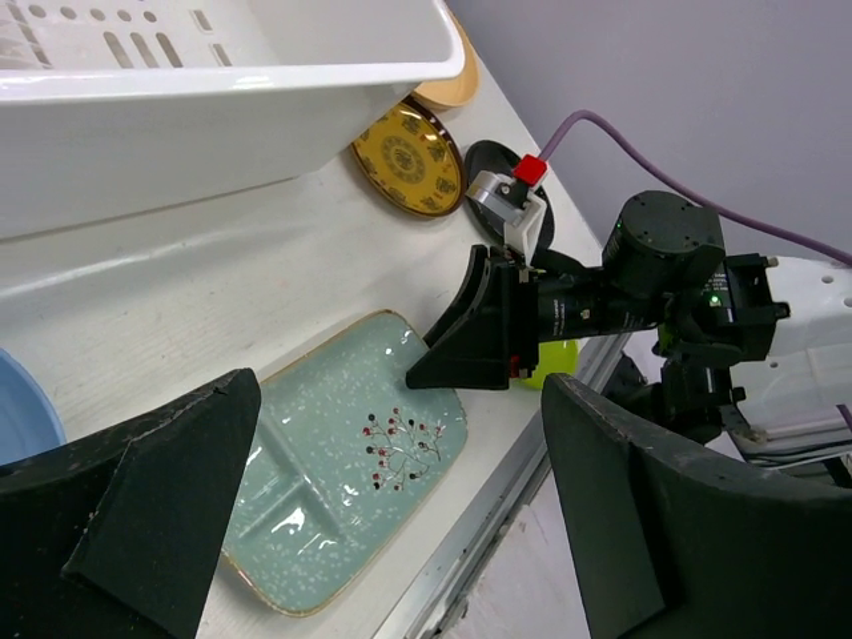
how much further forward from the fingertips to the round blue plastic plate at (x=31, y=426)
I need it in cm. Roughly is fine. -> 4 cm more.
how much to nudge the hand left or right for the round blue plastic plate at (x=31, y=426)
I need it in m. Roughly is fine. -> It comes to 0.19 m left.
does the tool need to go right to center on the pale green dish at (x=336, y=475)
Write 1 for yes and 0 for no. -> 0
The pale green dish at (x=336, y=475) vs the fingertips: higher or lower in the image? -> In the image, the pale green dish at (x=336, y=475) appears lower than the fingertips.
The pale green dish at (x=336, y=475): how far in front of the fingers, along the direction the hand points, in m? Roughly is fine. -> Looks like 0.07 m.
